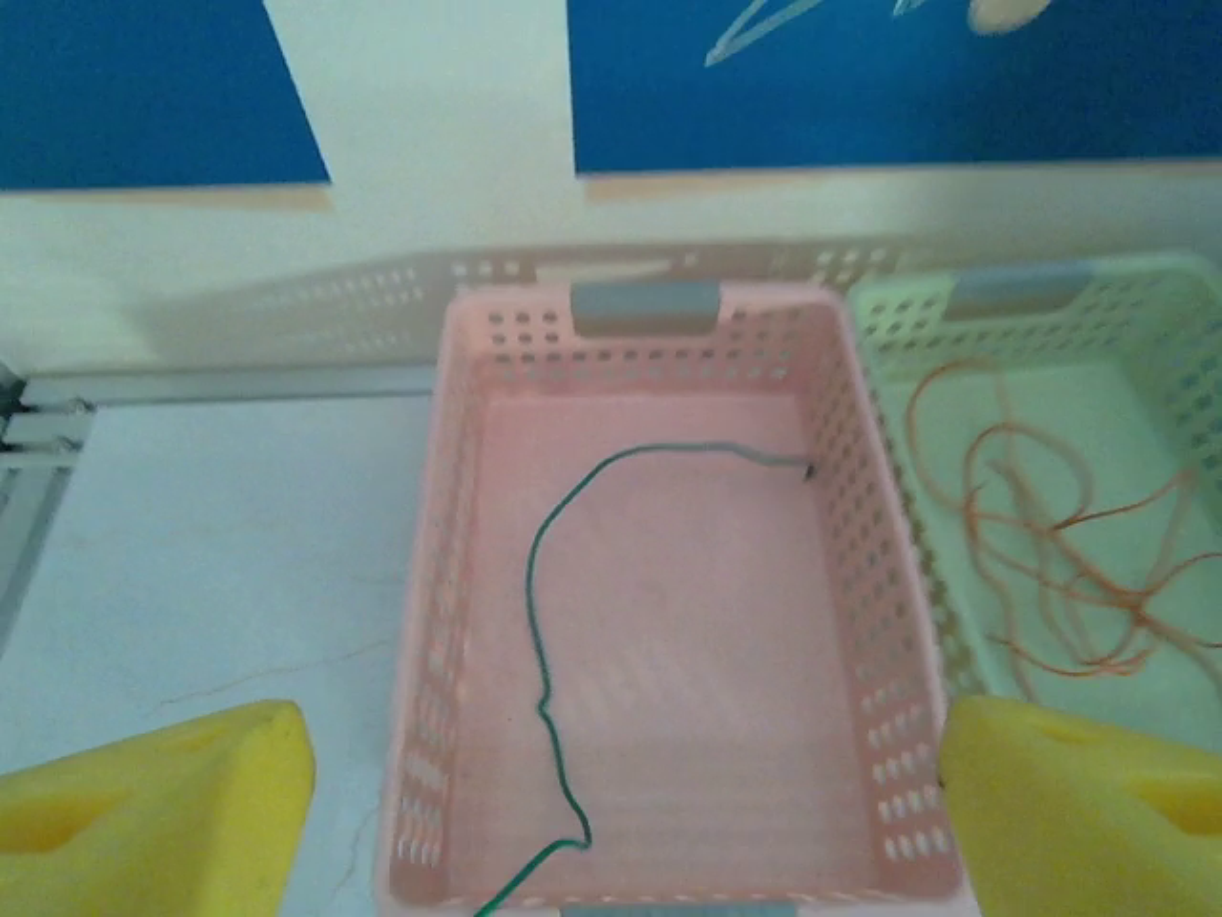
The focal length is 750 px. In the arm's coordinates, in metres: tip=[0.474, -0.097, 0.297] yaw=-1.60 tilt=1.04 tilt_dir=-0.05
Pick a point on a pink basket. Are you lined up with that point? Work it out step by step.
Pink basket: pixel (749, 711)
Where the gripper would land if lowered straight down: (610, 893)
Error right in the picture ~ 0.068 m
Error up in the picture ~ 0.076 m
Picture right, in the arm's axes = (cos(yaw), sin(yaw)) = (cos(-1.60), sin(-1.60)) = (-0.029, -1.000)
Picture up, in the arm's axes = (-sin(yaw), cos(yaw)) = (1.000, -0.029)
Move = error right * picture right + error up * picture up = 0.068 * (-0.029, -1.000) + 0.076 * (1.000, -0.029) = (0.074, -0.070) m
Goal = tip + move = (0.474, -0.097) + (0.074, -0.070) = (0.548, -0.167) m
Distance to move = sqrt(0.074**2 + (-0.070)**2) = 0.102 m
Lined up (within 0.02 m)? 0.102 >= 0.02, so no
